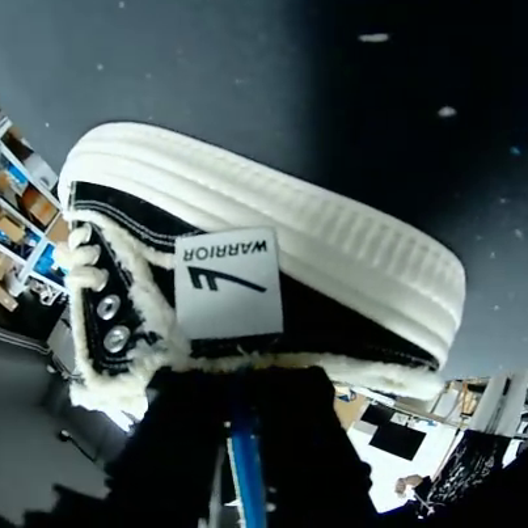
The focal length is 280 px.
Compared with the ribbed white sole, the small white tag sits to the left in the photo.
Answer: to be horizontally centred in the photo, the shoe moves left.
